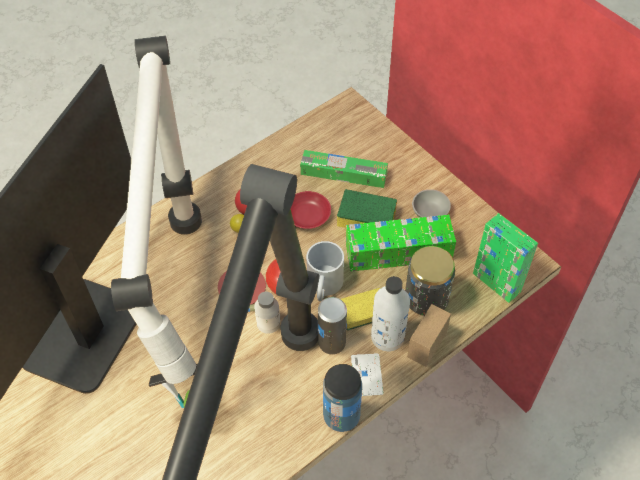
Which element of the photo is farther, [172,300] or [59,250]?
[172,300]

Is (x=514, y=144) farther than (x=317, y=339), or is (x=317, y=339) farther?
(x=514, y=144)

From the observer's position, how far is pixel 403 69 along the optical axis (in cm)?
209.6

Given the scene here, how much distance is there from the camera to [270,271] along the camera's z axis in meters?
1.682

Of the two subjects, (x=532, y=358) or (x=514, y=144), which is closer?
(x=514, y=144)

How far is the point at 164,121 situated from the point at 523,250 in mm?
713

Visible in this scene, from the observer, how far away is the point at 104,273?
1.760 meters

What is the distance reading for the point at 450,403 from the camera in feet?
8.470

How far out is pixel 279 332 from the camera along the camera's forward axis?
5.507 ft

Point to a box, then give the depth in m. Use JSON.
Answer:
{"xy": [344, 168], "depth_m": 1.868}

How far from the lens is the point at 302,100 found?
3308 millimetres

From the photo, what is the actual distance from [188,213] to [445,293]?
21.91 inches

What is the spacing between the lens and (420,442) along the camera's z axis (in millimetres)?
2512

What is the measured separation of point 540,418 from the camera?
255.2 centimetres

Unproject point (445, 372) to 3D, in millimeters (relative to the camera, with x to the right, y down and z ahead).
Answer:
(387, 409, 2641)

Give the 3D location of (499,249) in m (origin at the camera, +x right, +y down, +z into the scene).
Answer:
(0.341, 0.018, 1.625)

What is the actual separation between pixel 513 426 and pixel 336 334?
1.164 meters

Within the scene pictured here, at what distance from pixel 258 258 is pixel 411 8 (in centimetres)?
100.9
